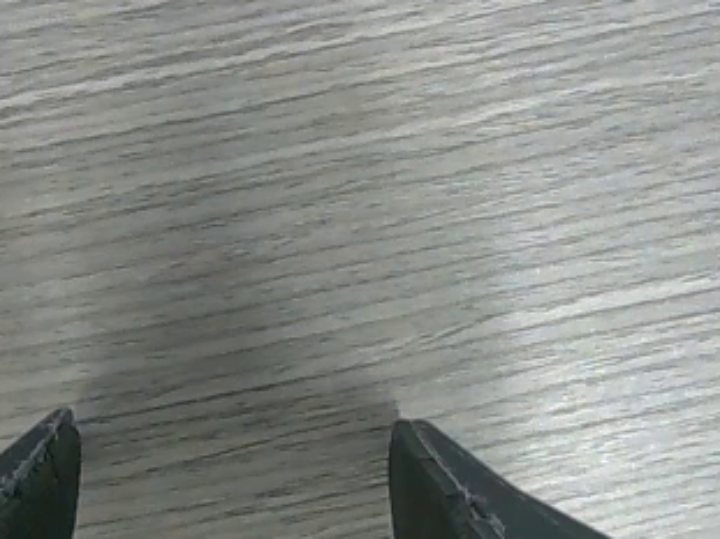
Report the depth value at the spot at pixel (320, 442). Roughly 0.153 metres.
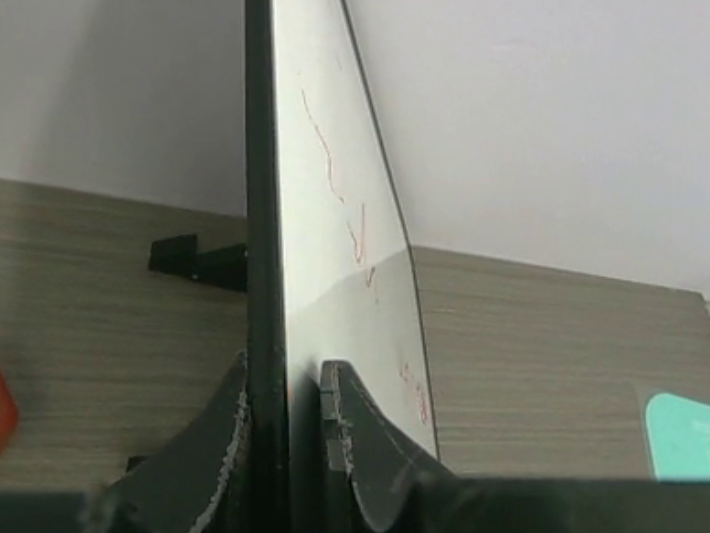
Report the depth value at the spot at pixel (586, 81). Roughly 0.458 metres.
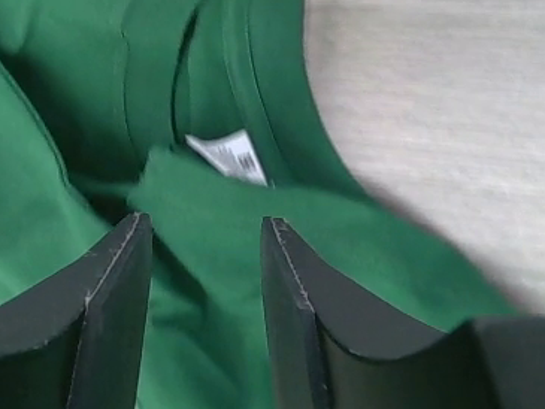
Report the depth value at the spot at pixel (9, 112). Roughly 0.235 metres.
